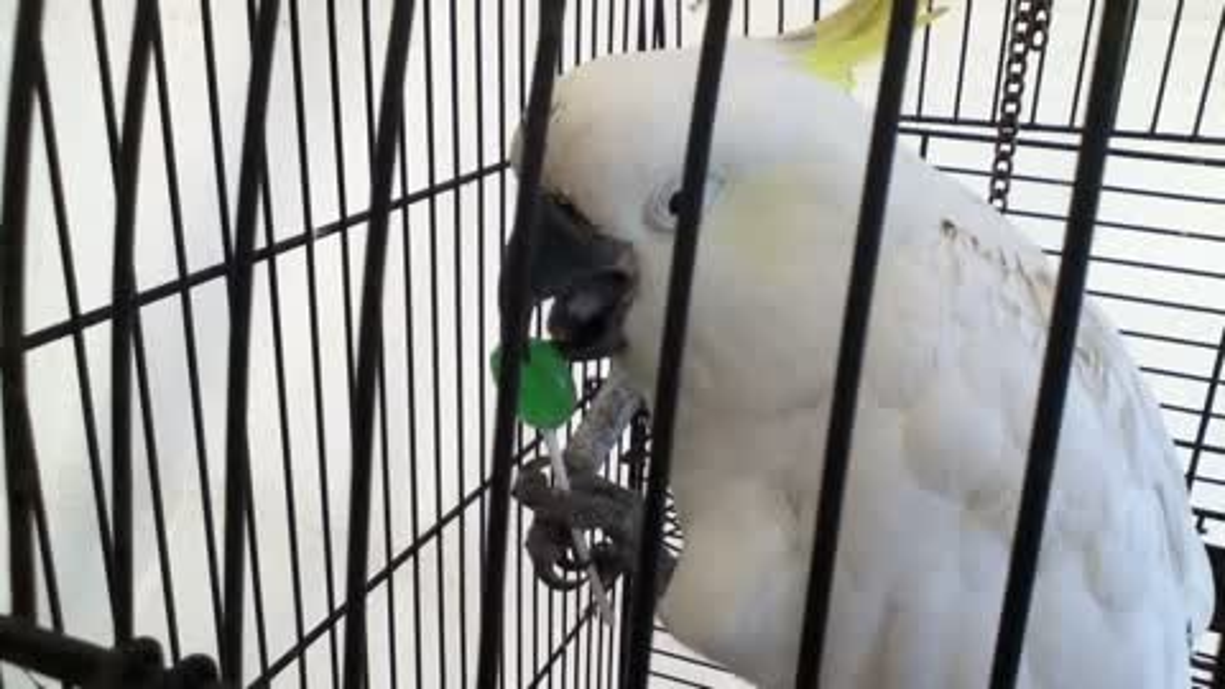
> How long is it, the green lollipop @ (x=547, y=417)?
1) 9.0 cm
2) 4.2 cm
1
